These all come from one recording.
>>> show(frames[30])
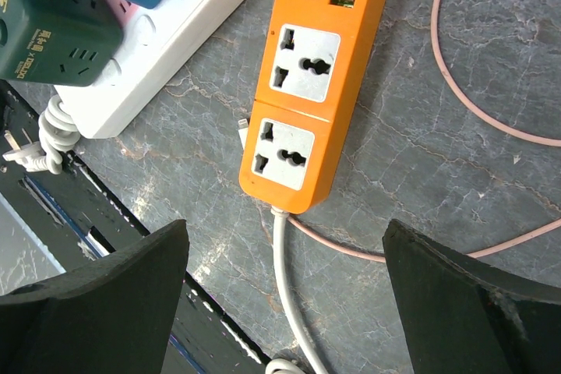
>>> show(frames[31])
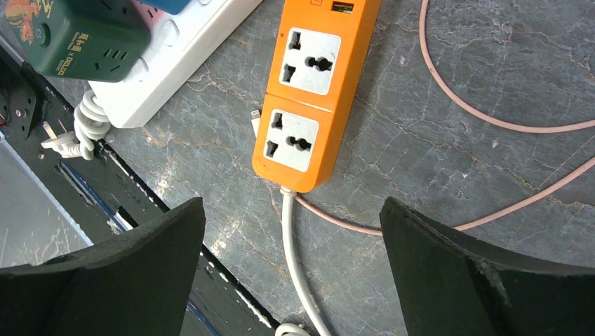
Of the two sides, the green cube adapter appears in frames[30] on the left.
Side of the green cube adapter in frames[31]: left.
